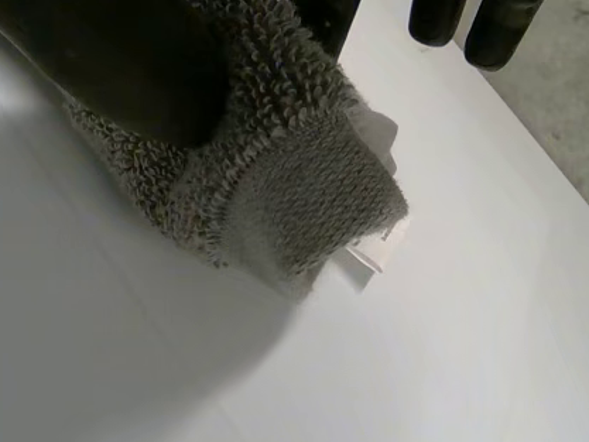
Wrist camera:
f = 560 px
Measured from the camera, the point at (541, 132) is fifty-nine centimetres away.
From the lens, the point at (554, 129) is about fifty-eight centimetres away.
The distance from the point at (524, 157) to the point at (558, 174) is six centimetres.
A string stretched from the point at (576, 199) to the point at (572, 108) would measure nine centimetres.
